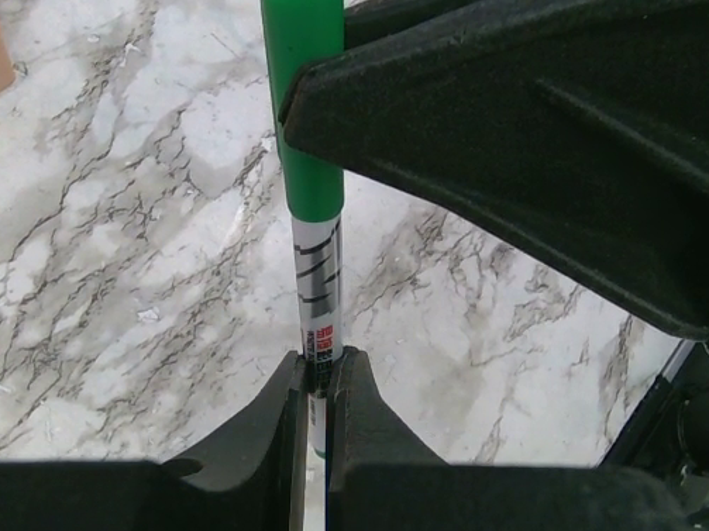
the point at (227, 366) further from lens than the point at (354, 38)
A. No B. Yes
B
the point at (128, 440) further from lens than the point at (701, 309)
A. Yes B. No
A
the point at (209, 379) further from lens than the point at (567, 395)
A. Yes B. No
B
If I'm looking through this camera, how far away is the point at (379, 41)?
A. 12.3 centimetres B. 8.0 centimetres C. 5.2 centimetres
B
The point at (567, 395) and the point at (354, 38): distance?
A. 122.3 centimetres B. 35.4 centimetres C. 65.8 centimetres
B
